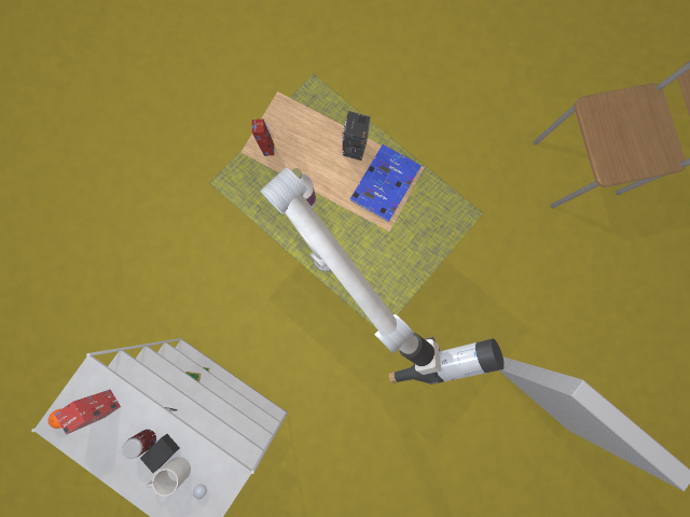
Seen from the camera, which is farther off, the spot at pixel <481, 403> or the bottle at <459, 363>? the spot at pixel <481, 403>
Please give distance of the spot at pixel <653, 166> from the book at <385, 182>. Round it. 1.3 meters
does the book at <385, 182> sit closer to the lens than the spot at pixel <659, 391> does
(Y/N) Y
